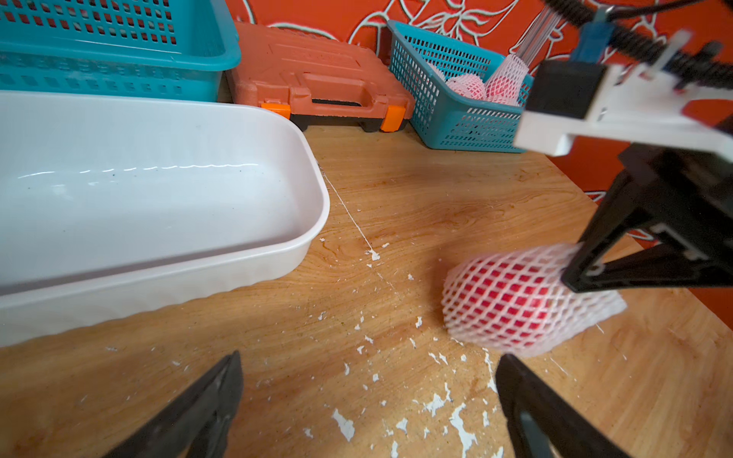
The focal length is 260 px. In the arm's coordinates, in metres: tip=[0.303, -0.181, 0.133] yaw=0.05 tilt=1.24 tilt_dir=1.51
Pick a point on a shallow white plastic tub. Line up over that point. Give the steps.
Shallow white plastic tub: at (164, 202)
Going straight down, the gripper lands at: (319, 417)
Offset right in the image ≈ -0.161 m
Offset up in the image ≈ 0.143 m
Image right, in the arm's axes = (cos(yaw), sin(yaw)) = (cos(0.05), sin(0.05)) = (0.999, 0.050)
Image up, in the arm's axes = (-sin(yaw), cos(yaw)) = (-0.050, 0.999)
Move = offset right * image right + offset up * image up = -0.161 * (0.999, 0.050) + 0.143 * (-0.050, 0.999) = (-0.168, 0.135) m
Goal = tip + move = (0.303, -0.181) + (-0.168, 0.135) = (0.135, -0.046) m
Length of the move = sqrt((-0.168)^2 + 0.135^2) = 0.216 m
Lined up already (within 0.02 m)? 0.216 >= 0.02, so no
